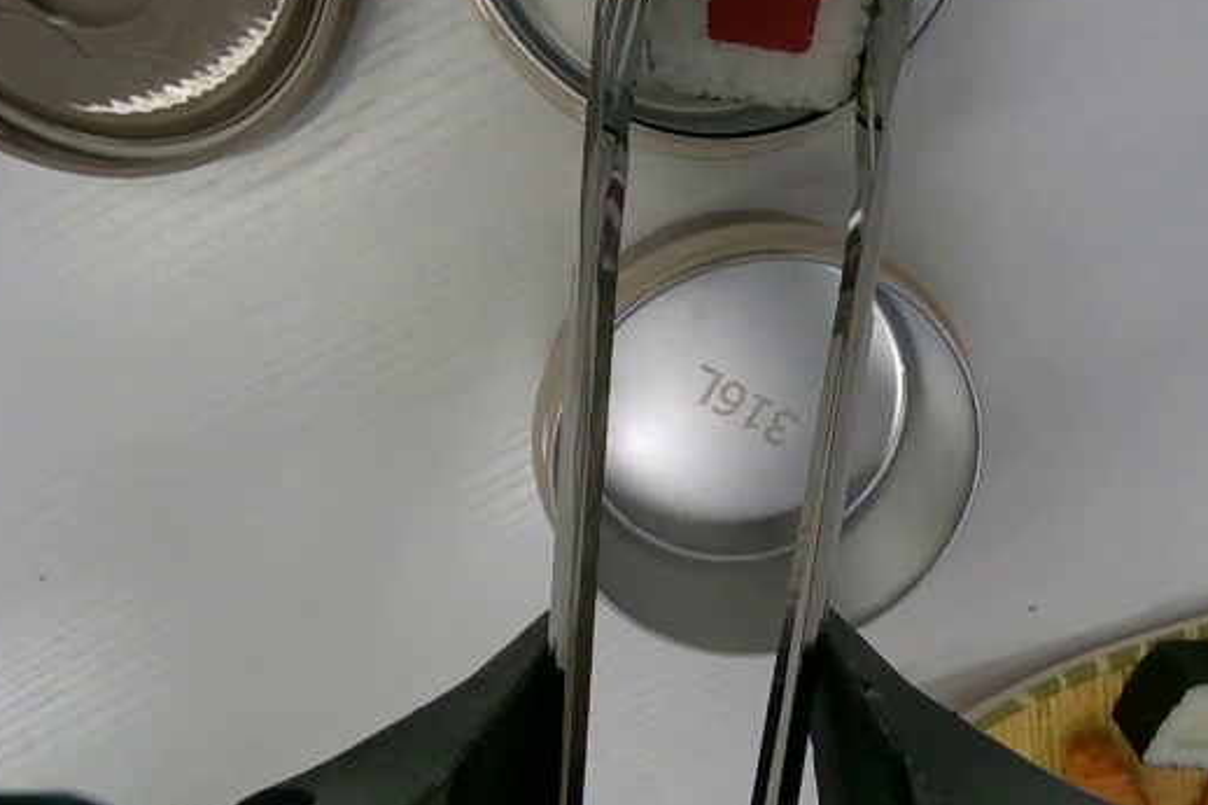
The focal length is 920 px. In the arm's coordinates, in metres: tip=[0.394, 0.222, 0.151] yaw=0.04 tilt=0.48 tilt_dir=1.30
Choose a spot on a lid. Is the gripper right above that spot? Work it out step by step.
Lid: at (143, 50)
Where the gripper would land: (624, 390)
Gap right in the image: about -0.111 m
Gap up in the image: about 0.086 m
Image right, in the arm's axes = (cos(yaw), sin(yaw)) = (cos(0.04), sin(0.04)) = (0.999, 0.040)
Image up, in the arm's axes = (-sin(yaw), cos(yaw)) = (-0.040, 0.999)
Move = gap right * image right + gap up * image up = -0.111 * (0.999, 0.040) + 0.086 * (-0.040, 0.999) = (-0.114, 0.081) m
Target = tip + move = (0.394, 0.222) + (-0.114, 0.081) = (0.280, 0.303) m
Distance to move = sqrt((-0.114)^2 + 0.081^2) = 0.140 m
Lined up (within 0.02 m)? 0.140 >= 0.02, so no
